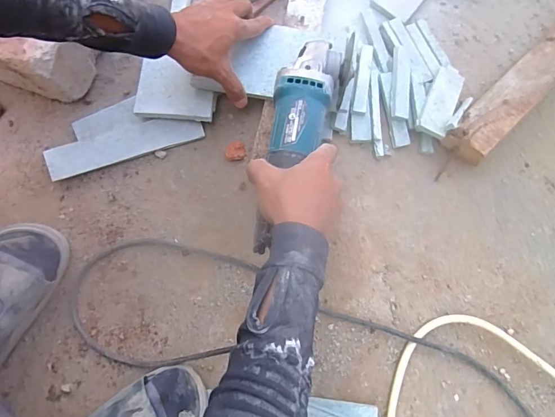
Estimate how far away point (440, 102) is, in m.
0.509
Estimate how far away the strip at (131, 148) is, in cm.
51.6
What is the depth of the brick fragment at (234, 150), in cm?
52.2
